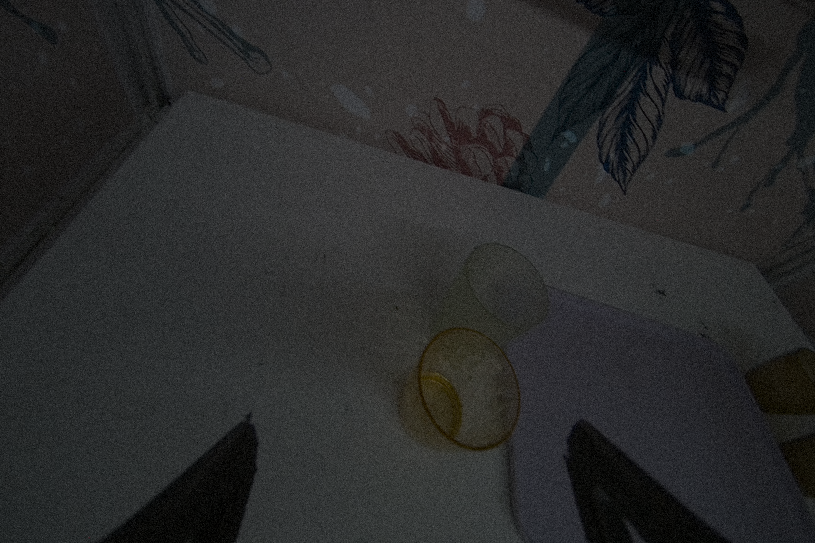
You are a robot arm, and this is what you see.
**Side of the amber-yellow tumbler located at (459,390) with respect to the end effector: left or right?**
Right

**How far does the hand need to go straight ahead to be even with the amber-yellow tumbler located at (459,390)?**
0.161 m

